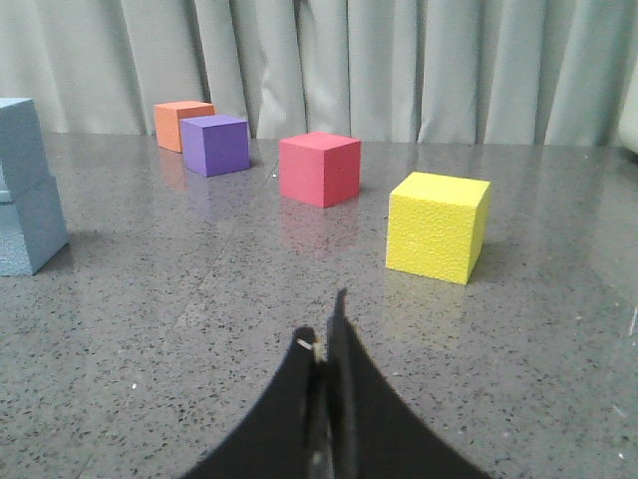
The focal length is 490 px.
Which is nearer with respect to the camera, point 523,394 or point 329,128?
point 523,394

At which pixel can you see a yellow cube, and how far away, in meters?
(439,226), 0.337 meters

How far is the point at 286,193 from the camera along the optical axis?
51.5 centimetres

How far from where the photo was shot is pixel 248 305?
12.58 inches

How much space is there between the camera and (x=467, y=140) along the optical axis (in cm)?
74.7

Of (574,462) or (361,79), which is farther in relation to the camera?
(361,79)

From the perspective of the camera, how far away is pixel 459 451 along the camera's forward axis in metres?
0.212

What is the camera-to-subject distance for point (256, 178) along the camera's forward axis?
22.84 inches

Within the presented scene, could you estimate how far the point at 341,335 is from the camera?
10.6cm

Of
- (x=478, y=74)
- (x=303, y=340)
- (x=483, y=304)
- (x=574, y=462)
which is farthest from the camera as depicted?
(x=478, y=74)

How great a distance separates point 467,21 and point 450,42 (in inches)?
1.31

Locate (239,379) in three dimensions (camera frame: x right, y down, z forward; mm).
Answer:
(-39, 78, 254)

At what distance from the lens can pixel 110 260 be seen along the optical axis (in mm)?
380

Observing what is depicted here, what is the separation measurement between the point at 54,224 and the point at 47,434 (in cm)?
20.9

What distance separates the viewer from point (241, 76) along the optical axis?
2.495 feet

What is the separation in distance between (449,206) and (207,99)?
546 millimetres

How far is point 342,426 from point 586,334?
0.873 ft

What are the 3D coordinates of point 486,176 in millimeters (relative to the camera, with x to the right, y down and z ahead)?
(206, -62, 593)
